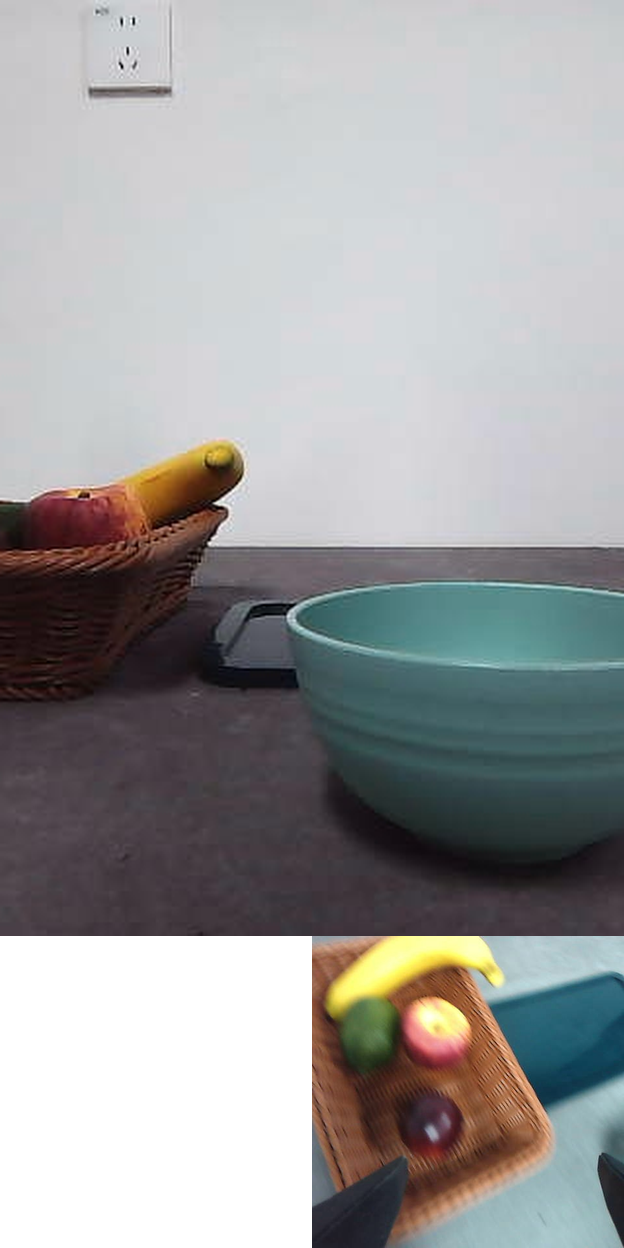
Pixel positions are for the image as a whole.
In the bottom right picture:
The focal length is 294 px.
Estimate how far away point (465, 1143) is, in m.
0.33
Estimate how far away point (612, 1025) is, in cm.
45.1
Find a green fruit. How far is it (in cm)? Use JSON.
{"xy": [370, 1033], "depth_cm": 29.1}
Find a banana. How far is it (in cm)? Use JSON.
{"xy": [402, 962], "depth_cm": 31.6}
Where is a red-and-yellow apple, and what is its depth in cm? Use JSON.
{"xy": [435, 1030], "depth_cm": 29.4}
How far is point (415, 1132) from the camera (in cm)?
26.7
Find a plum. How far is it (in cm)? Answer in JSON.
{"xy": [431, 1126], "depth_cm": 26.5}
